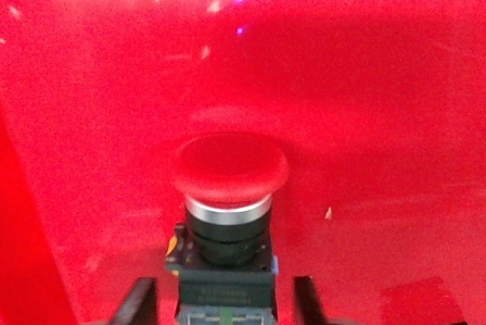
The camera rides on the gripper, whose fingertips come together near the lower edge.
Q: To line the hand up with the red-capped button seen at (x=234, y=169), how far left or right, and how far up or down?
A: Translate 0.5 centimetres right and 6.0 centimetres up.
